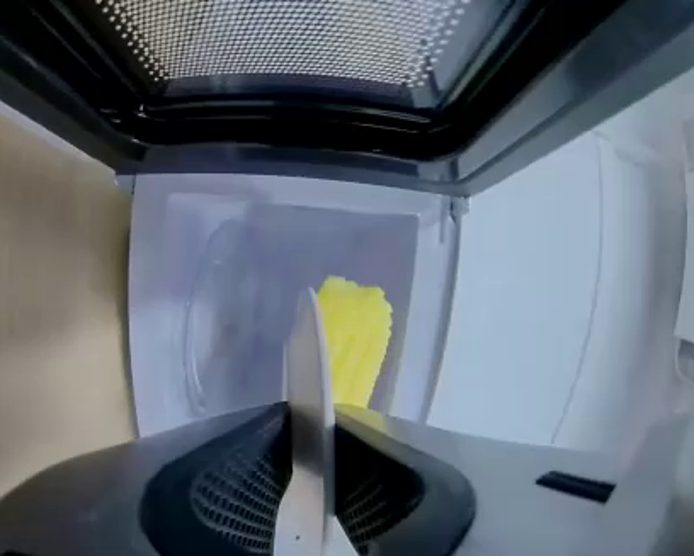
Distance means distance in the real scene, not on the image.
Prompt: How far apart, point to point, are the point at 349,187 and the point at 181,174? Round it.
Response: 11 cm

Prompt: Find the depth of the point at 405,368. Round it.
Response: 18 cm

Prompt: Is the point at 431,383 nearer to the camera than the point at 181,174, or the other way round?
Response: the point at 181,174

Prompt: distance from camera to the point at 349,187? Round it.
Response: 16 cm

Prompt: Next, the distance between the point at 138,422 and the point at 159,366. Round it.
Response: 6 cm

Prompt: depth from camera for the point at 138,422
Round it.
Response: 14 cm

Prompt: Could you estimate how far the point at 159,366 is from the camera? Round it.
Response: 15 cm

Prompt: Distance of the point at 174,223 from the lens? Round it.
Response: 14 cm

